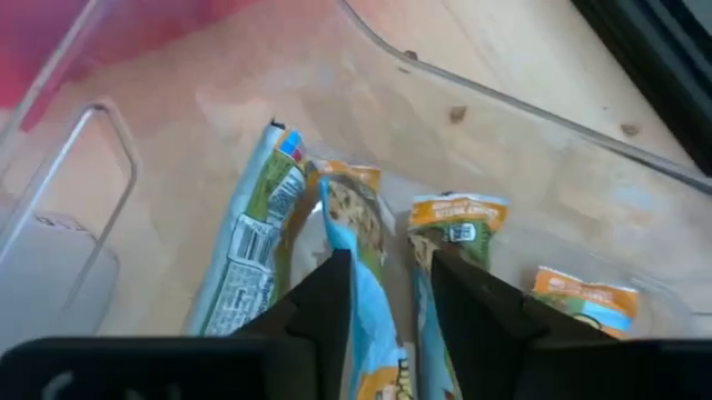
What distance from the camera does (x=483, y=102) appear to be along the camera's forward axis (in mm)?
187

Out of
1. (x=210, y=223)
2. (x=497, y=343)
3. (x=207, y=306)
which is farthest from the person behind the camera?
(x=210, y=223)

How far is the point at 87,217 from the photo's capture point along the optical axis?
17.2 cm

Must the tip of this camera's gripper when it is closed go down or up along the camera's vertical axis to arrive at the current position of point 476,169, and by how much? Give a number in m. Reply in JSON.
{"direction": "up", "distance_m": 0.035}

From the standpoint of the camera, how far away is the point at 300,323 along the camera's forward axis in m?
0.06

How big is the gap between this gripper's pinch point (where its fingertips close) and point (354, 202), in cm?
3.8

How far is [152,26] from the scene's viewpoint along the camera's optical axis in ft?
0.62

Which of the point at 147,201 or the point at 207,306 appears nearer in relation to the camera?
the point at 207,306

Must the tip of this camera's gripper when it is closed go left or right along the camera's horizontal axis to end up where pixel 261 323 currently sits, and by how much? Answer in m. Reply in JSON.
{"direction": "left", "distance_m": 0.027}

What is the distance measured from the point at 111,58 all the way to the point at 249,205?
127 mm

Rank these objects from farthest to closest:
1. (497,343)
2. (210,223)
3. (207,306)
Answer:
1. (210,223)
2. (207,306)
3. (497,343)

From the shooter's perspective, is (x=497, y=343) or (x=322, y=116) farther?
(x=322, y=116)

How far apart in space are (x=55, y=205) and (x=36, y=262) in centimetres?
2.8

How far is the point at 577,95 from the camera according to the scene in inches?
7.44

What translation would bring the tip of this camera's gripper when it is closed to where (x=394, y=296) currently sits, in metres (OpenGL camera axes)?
(0.007, -0.025, -0.057)

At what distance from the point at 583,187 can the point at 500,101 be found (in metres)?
0.06

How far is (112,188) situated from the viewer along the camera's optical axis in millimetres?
175

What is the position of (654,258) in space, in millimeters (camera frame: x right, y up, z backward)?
(145, -28, -174)

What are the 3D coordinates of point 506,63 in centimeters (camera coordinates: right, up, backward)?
(8.0, 7.4, -19.1)

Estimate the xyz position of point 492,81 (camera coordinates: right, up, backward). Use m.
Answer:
(0.071, 0.064, -0.189)

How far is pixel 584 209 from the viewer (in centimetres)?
17.8

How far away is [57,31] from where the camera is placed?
188 millimetres

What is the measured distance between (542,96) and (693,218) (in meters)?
0.10

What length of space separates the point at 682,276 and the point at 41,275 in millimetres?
304

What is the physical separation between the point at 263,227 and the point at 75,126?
125 millimetres

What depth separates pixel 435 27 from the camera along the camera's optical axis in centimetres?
19.4

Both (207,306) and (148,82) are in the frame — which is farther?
(148,82)
